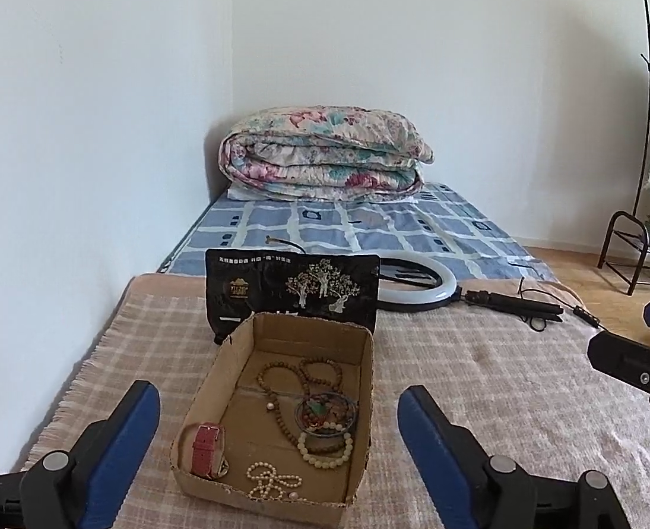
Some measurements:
**Question:** Figure out whether point 222,44 or point 5,370 is nearer the camera.
**Answer:** Point 5,370

**Question:** How far is point 472,109 from me, looking through this camera?
**Answer:** About 1.614 metres

**Question:** Say the depth of point 451,226.
**Answer:** About 1.158 metres

**Question:** Distance of point 312,515 from the lens?
**Answer:** About 0.257 metres

**Question:** How far is point 248,81 from me, looking through this camera?
**Answer:** About 1.494 metres

**Question:** Point 124,183: less than 0.8 metres from camera? True or false?
**Answer:** True

